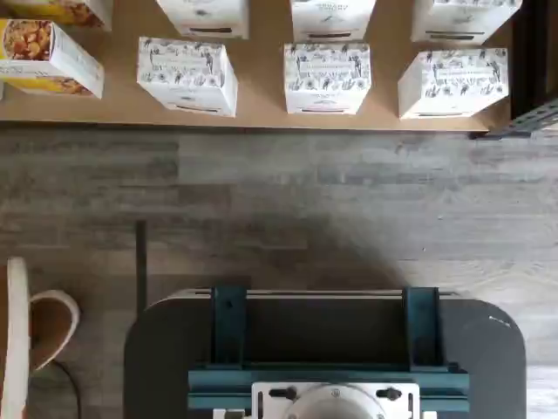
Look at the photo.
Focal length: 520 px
Prompt: How far is the spot at pixel <372, 259> from me, looking through this camera, in centimetres? Just the number.
Response: 99.2

Prompt: What depth would a depth sensor at the camera report for the spot at pixel <186, 298>, in centimetres? Just the number.
Response: 67.0

Prompt: What distance is the spot at pixel <408, 198> from the camera at, in centimetres? Just the number.
Response: 98.8

Prompt: In the actual world, the spot at pixel <314, 163> is how far from the spot at pixel <408, 198>, in centimetres? Just the number.
Response: 18.9

Prompt: What's the range from the camera to the spot at pixel <527, 28>, in centimetres? Just the number.
Response: 88.6

